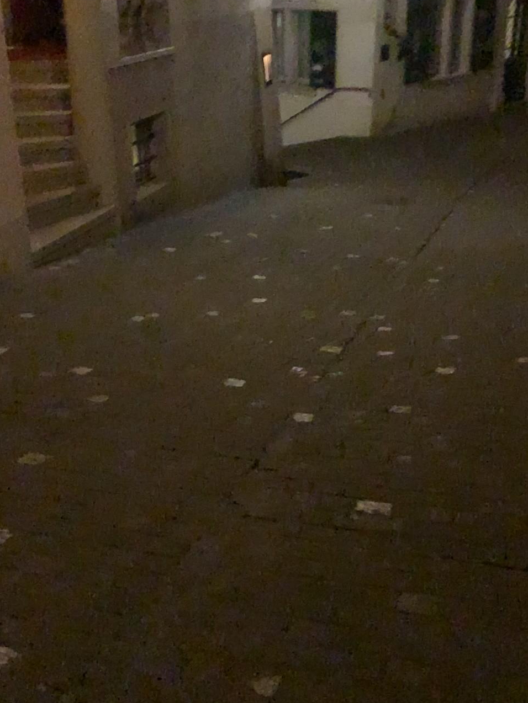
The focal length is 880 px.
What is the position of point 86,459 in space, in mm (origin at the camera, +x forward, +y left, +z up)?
(3337, 658, -401)

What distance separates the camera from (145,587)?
254 centimetres

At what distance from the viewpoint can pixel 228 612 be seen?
243cm

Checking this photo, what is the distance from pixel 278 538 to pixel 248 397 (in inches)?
50.1

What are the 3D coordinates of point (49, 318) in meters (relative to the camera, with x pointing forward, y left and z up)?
(4.99, 1.20, 0.19)

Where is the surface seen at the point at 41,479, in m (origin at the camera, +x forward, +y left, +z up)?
(3.15, 0.78, -0.45)

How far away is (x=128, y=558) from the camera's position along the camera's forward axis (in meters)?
2.69

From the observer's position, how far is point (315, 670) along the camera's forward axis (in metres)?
2.18

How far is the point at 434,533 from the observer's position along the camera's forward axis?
2.86m

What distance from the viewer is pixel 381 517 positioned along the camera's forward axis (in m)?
2.97

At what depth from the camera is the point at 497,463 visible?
11.1ft

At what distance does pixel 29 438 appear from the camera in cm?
348

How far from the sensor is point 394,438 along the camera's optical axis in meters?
3.62
